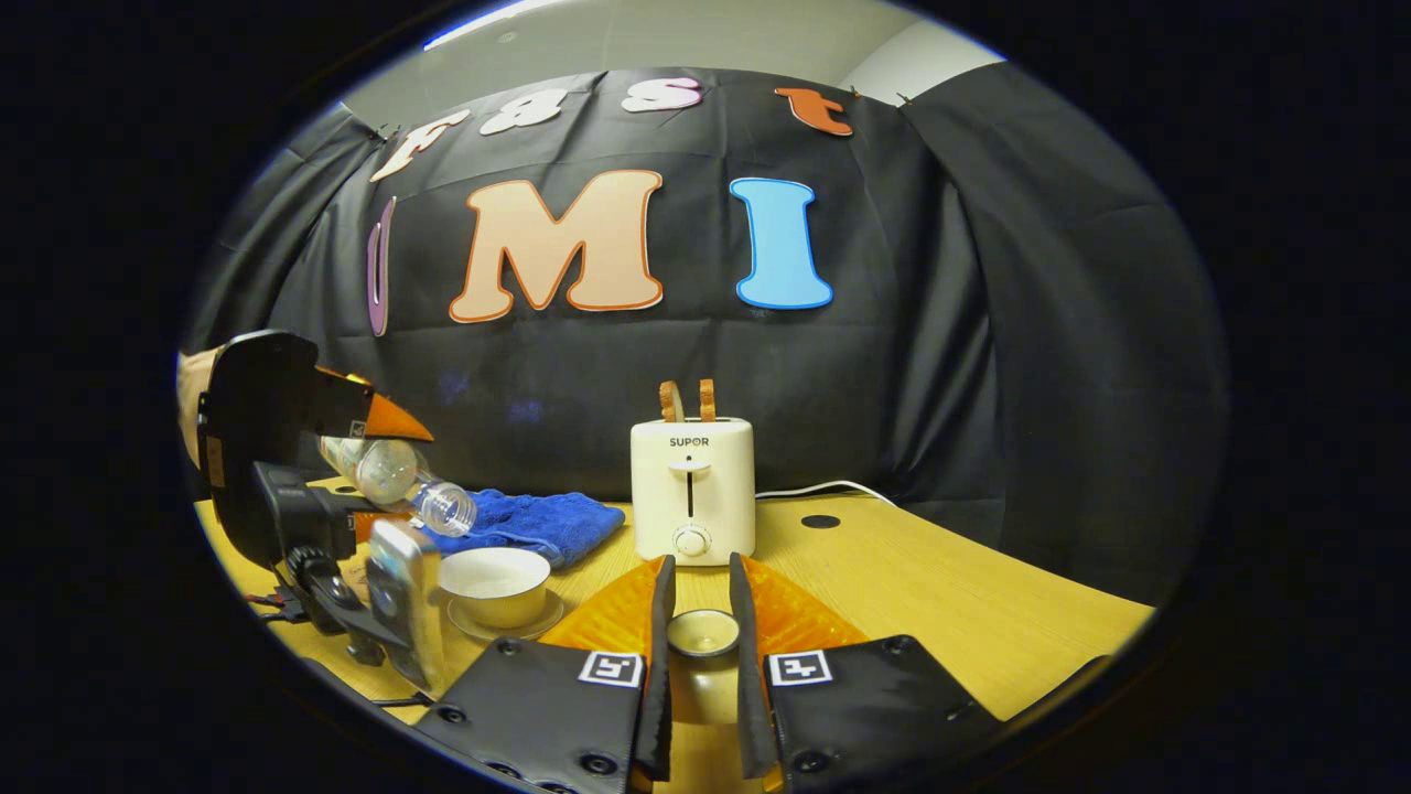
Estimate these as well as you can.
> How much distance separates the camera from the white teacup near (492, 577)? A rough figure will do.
About 0.20 m.
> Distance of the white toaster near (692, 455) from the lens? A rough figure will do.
About 0.33 m.
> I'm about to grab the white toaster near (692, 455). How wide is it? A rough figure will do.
About 0.13 m.
